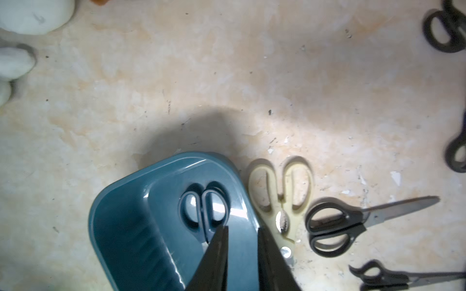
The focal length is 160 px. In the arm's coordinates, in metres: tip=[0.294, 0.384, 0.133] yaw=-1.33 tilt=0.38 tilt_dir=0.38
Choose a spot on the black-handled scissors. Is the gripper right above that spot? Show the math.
Black-handled scissors: pixel (350, 224)
Spot straight below the gripper: (242, 176)
Error right in the picture ~ 0.135 m
Error up in the picture ~ -0.053 m
Picture right, in the arm's axes = (cos(yaw), sin(yaw)) = (cos(-1.33), sin(-1.33)) = (0.238, -0.971)
Picture up, in the arm's axes = (-sin(yaw), cos(yaw)) = (0.971, 0.238)
Move = error right * picture right + error up * picture up = 0.135 * (0.238, -0.971) + (-0.053) * (0.971, 0.238) = (-0.019, -0.144) m
New position = tip + move = (0.294, 0.384) + (-0.019, -0.144) = (0.275, 0.240) m
Distance to move = sqrt((-0.019)**2 + (-0.144)**2) = 0.145 m
Lined up (within 0.02 m)? 0.145 >= 0.02, so no
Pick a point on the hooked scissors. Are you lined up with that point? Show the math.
Hooked scissors: pixel (284, 238)
Spot straight below the gripper: (242, 176)
Error right in the picture ~ 0.056 m
Error up in the picture ~ -0.078 m
Picture right, in the arm's axes = (cos(yaw), sin(yaw)) = (cos(-1.33), sin(-1.33)) = (0.238, -0.971)
Picture up, in the arm's axes = (-sin(yaw), cos(yaw)) = (0.971, 0.238)
Move = error right * picture right + error up * picture up = 0.056 * (0.238, -0.971) + (-0.078) * (0.971, 0.238) = (-0.062, -0.073) m
New position = tip + move = (0.294, 0.384) + (-0.062, -0.073) = (0.232, 0.311) m
Distance to move = sqrt((-0.062)**2 + (-0.073)**2) = 0.096 m
Lined up (within 0.02 m)? 0.096 >= 0.02, so no
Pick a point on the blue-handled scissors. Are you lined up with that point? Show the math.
Blue-handled scissors: pixel (198, 217)
Spot straight below the gripper: (242, 176)
Error right in the picture ~ -0.055 m
Error up in the picture ~ -0.046 m
Picture right, in the arm's axes = (cos(yaw), sin(yaw)) = (cos(-1.33), sin(-1.33)) = (0.238, -0.971)
Picture up, in the arm's axes = (-sin(yaw), cos(yaw)) = (0.971, 0.238)
Move = error right * picture right + error up * picture up = -0.055 * (0.238, -0.971) + (-0.046) * (0.971, 0.238) = (-0.058, 0.042) m
New position = tip + move = (0.294, 0.384) + (-0.058, 0.042) = (0.236, 0.426) m
Distance to move = sqrt((-0.058)**2 + 0.042**2) = 0.072 m
Lined up (within 0.02 m)? 0.072 >= 0.02, so no
